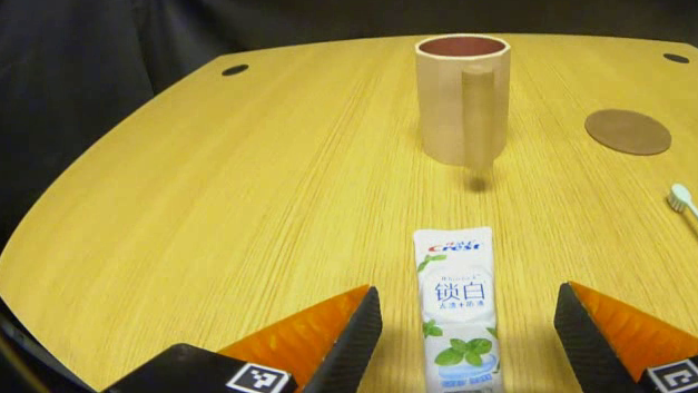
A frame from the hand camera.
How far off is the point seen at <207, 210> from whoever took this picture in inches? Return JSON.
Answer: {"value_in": 10.7}
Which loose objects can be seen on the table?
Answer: A mug, a toothpaste tube, a toothbrush and a round brown disc
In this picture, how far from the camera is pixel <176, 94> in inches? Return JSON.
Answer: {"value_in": 21.1}
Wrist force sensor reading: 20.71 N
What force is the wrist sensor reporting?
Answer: 20.71 N
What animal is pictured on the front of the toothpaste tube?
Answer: There is no animal on the tube; it is decorated with green leaves.
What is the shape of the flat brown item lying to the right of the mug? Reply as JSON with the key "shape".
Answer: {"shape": "round"}
